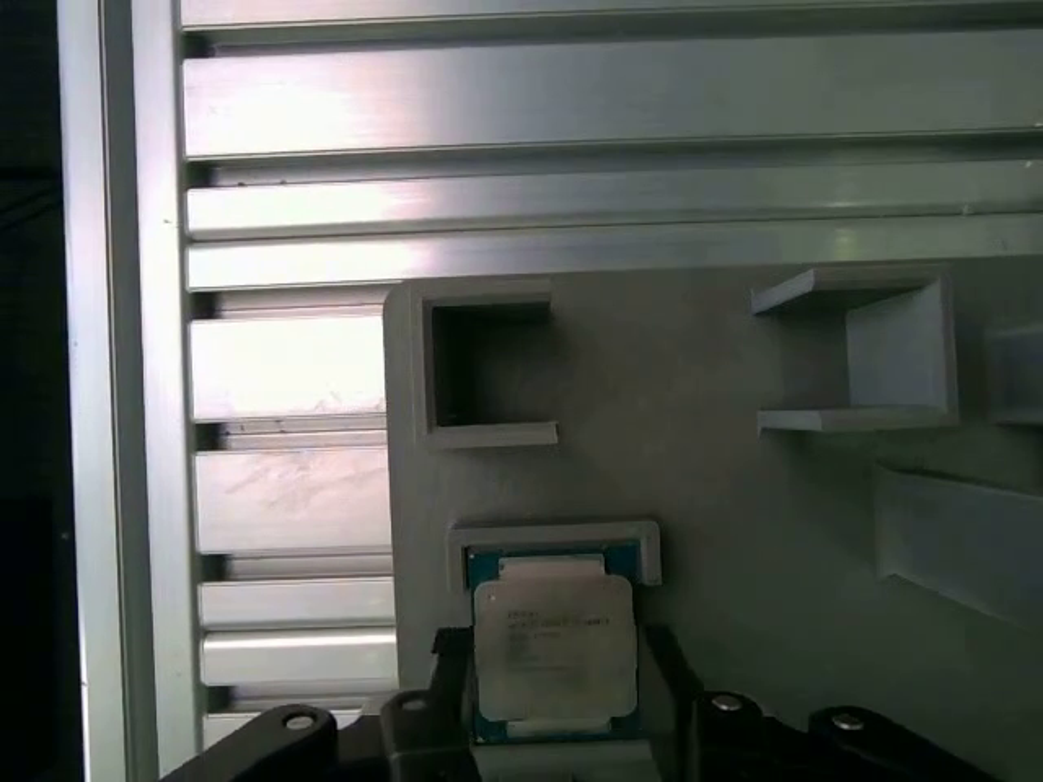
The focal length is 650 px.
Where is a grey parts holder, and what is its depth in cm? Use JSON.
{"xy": [874, 325], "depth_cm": 17.2}
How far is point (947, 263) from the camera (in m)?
0.188
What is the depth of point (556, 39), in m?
0.197
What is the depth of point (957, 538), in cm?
15.6
